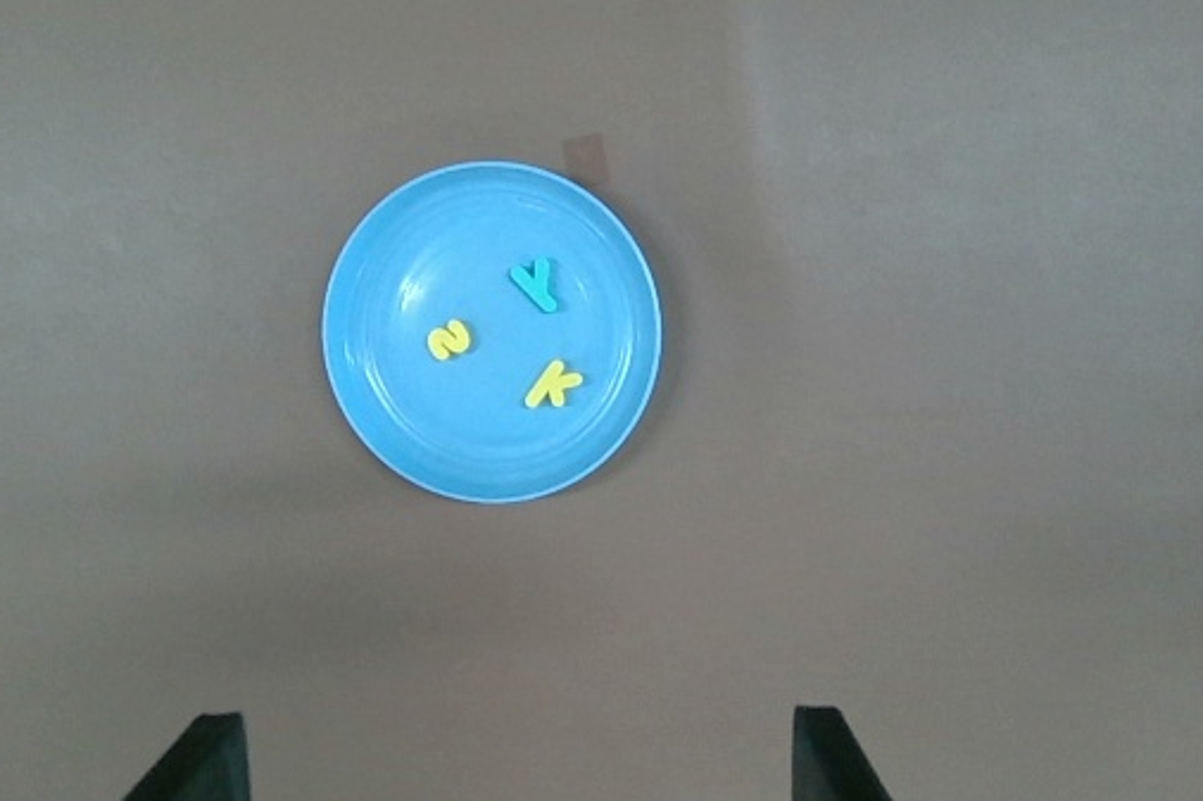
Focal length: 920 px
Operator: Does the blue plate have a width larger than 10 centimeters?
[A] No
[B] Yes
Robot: [B]
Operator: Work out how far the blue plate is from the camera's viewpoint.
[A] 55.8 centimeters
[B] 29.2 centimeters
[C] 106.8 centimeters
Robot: [A]
